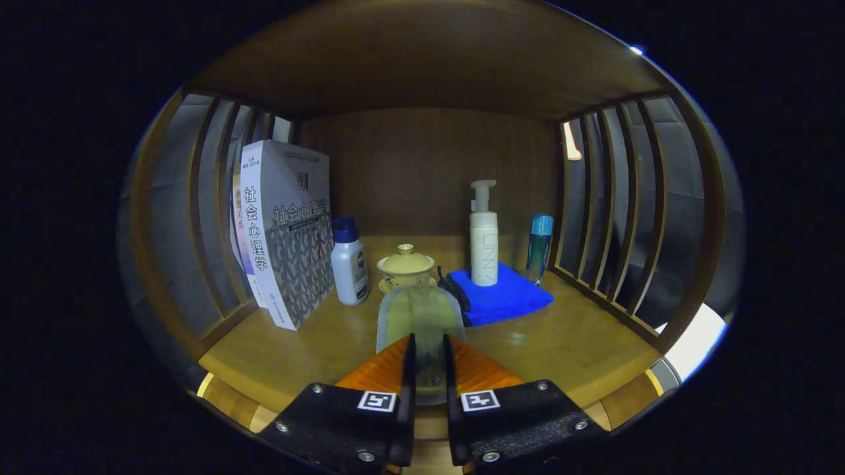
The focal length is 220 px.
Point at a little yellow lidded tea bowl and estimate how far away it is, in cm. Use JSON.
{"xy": [405, 264], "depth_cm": 28.7}
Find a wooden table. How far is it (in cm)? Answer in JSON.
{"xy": [574, 343], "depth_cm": 18.4}
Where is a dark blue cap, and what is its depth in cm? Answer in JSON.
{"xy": [345, 231], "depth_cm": 25.7}
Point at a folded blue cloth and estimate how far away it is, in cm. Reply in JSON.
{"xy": [508, 295], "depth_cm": 27.6}
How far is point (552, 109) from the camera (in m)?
0.261
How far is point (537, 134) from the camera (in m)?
0.335
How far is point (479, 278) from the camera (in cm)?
32.2
